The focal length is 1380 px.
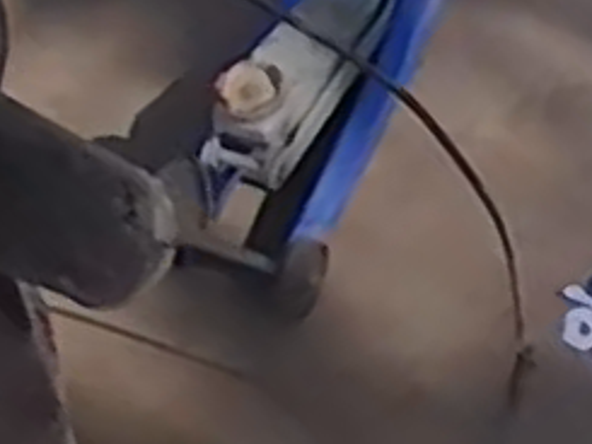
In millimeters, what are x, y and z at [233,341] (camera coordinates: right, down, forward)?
(-50, 96, 1096)

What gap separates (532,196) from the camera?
1198 millimetres

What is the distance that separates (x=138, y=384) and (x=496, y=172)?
378mm

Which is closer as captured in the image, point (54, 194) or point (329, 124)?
point (54, 194)

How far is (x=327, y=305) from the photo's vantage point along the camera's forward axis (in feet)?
3.644

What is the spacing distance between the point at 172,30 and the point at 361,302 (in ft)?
1.030

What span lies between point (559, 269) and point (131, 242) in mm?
773

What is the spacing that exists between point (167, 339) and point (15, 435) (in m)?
0.487

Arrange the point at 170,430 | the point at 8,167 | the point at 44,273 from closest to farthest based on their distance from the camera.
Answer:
the point at 8,167 → the point at 44,273 → the point at 170,430

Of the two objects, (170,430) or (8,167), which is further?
(170,430)

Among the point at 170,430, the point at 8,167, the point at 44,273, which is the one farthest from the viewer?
the point at 170,430

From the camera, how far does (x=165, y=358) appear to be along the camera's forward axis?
1.086 m

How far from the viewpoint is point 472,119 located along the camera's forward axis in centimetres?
125.2

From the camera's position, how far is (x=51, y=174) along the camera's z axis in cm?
38.3

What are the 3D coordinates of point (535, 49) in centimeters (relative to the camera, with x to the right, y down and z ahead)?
(21.8, -15.7, 126.6)

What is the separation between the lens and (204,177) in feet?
1.435

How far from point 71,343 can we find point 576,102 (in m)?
0.505

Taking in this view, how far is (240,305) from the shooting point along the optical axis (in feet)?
3.627

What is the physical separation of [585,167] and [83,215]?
34.16 inches

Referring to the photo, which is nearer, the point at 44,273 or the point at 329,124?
the point at 44,273

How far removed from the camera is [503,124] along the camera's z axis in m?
1.253

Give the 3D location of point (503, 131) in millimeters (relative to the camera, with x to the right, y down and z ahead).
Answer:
(187, -81, 1249)
